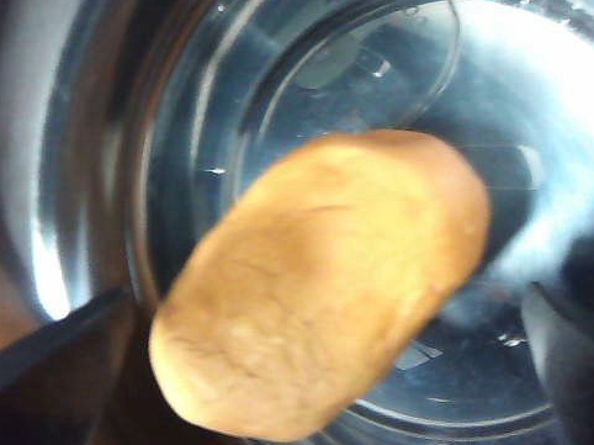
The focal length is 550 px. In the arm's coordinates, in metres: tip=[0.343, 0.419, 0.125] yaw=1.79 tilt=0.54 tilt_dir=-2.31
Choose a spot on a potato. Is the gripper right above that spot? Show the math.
Potato: at (317, 284)
Where the gripper would land: (331, 303)
Error right in the picture ≈ 0.002 m
Error up in the picture ≈ 0.006 m
Picture right, in the arm's axes = (cos(yaw), sin(yaw)) = (cos(1.79), sin(1.79)) = (-0.217, 0.976)
Picture up, in the arm's axes = (-sin(yaw), cos(yaw)) = (-0.976, -0.217)
Move = error right × picture right + error up × picture up = 0.002 × (-0.217, 0.976) + 0.006 × (-0.976, -0.217) = (-0.006, 0.001) m
Goal = tip + move = (0.343, 0.419) + (-0.006, 0.001) = (0.337, 0.420) m
Length of the move = √((-0.006)² + 0.001²) = 0.006 m
Lined up (within 0.02 m)? 0.006 < 0.02, so yes
